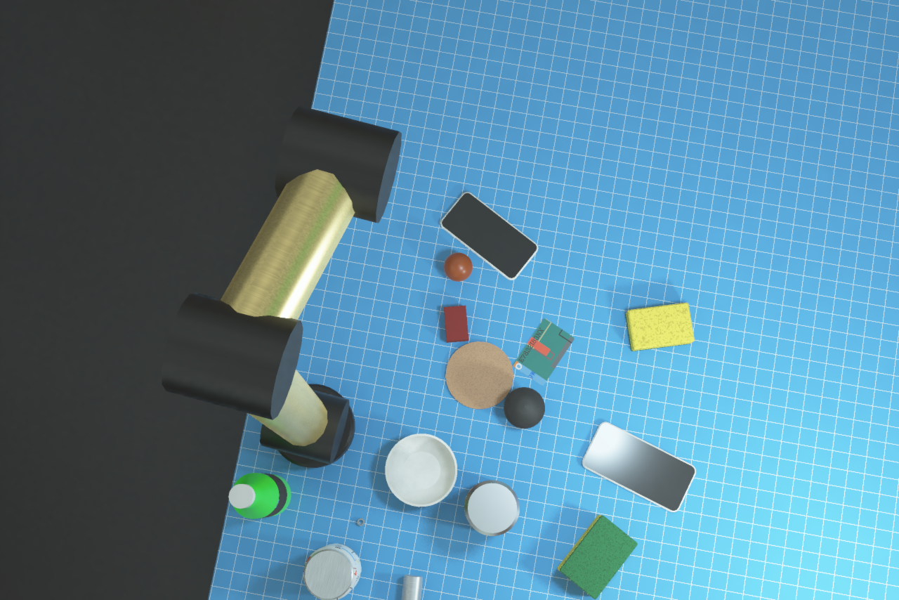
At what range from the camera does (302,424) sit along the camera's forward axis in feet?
4.355

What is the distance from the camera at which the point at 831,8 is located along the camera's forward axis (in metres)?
1.758

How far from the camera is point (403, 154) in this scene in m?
1.722

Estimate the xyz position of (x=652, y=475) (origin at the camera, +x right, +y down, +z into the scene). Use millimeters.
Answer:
(292, 251, 1634)

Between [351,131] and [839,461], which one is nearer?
[351,131]

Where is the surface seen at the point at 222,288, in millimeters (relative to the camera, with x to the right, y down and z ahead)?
(-465, -24, 2331)

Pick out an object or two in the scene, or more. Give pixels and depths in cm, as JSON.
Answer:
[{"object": "sponge", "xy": [597, 556], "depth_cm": 158.4}, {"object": "ball", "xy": [524, 407], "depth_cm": 159.9}]

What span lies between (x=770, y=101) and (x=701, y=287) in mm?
308

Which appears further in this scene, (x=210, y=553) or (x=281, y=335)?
(x=210, y=553)

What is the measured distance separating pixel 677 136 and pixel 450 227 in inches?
14.63

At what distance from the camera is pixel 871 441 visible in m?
1.649

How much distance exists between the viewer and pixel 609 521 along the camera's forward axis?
159.2 cm

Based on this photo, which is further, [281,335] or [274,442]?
[274,442]

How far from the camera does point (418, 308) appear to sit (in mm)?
1683

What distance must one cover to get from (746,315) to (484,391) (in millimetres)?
402

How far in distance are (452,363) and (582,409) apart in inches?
7.89

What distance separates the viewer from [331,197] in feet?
3.415

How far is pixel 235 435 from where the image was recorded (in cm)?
228.2
